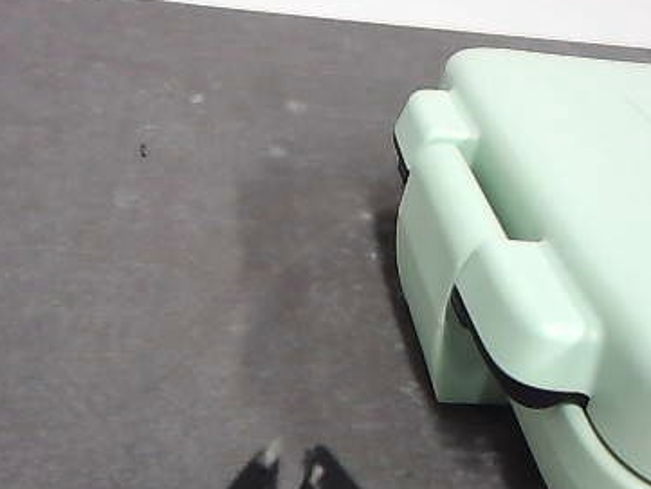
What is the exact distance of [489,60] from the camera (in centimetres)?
38.2

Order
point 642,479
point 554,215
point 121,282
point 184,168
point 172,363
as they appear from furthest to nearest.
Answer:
point 184,168 → point 121,282 → point 172,363 → point 554,215 → point 642,479

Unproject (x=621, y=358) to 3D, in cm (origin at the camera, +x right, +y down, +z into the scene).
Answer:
(7.9, 3.0, 22.1)

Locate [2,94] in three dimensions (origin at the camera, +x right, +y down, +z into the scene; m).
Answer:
(-0.192, -0.089, 0.487)

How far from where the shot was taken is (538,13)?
0.738 metres

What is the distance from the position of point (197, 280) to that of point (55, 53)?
0.276 m

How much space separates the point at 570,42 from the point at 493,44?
0.083 m

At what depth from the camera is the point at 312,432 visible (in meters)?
0.289

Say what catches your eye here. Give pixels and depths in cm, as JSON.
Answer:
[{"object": "closed griddle plate", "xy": [641, 260], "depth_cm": 24.7}]

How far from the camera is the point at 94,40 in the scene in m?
0.585

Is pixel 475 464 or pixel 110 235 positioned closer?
pixel 475 464

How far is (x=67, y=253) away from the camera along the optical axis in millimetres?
358

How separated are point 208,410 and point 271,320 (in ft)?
0.198

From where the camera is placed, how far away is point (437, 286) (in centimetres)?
29.2

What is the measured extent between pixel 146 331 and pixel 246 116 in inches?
8.70

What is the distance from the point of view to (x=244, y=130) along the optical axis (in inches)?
19.37

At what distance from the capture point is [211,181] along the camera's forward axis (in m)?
0.434

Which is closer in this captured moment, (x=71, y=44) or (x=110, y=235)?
(x=110, y=235)
